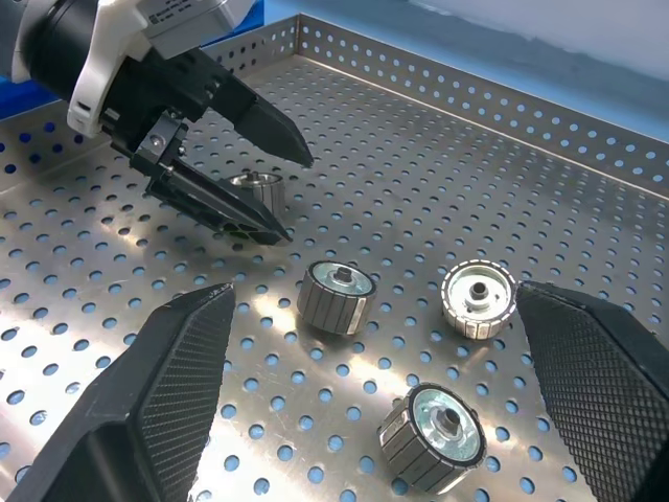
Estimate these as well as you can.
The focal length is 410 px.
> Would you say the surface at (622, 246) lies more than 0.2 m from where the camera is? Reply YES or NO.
YES
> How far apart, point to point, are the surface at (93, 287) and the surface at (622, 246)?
0.35 m
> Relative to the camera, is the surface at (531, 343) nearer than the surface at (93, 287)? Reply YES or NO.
YES
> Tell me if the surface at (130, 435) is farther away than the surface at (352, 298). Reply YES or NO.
NO
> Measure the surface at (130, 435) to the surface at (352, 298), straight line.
0.14 m
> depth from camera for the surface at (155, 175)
0.20 m
